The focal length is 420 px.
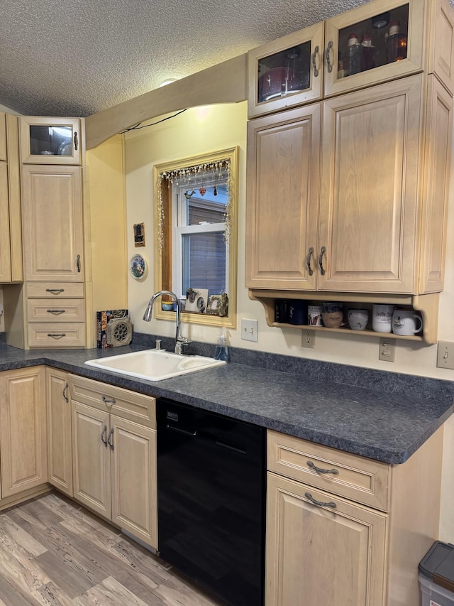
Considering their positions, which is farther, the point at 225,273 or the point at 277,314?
the point at 225,273

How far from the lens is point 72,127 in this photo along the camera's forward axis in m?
2.73

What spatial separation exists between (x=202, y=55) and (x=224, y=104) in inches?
14.9

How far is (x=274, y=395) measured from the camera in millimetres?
1761

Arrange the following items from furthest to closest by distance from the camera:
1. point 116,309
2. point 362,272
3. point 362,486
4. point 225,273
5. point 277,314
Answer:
1. point 116,309
2. point 225,273
3. point 277,314
4. point 362,272
5. point 362,486

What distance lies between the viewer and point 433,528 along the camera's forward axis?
5.55 ft

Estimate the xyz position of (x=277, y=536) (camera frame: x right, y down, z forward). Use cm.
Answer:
(18, 85, 151)

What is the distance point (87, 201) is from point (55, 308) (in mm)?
750

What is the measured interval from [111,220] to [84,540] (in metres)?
1.98

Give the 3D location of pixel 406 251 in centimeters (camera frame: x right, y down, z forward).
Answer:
(63, -18, 146)

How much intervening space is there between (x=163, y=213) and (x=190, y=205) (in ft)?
0.64

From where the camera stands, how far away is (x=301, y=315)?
197cm

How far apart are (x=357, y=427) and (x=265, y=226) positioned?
913 millimetres

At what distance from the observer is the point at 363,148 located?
60.8 inches

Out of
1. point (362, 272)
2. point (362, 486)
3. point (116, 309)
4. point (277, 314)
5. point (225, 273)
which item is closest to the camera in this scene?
point (362, 486)

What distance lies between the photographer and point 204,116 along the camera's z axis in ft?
8.12

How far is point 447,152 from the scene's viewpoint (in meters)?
1.62

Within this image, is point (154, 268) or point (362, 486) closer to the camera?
point (362, 486)

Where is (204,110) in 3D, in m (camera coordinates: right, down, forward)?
(-0.13, -1.14, 2.47)

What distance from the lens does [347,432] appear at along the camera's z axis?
1354 millimetres

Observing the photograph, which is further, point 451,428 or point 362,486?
point 451,428

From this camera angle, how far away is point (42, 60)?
239cm

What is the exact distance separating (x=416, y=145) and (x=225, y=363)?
1.44m
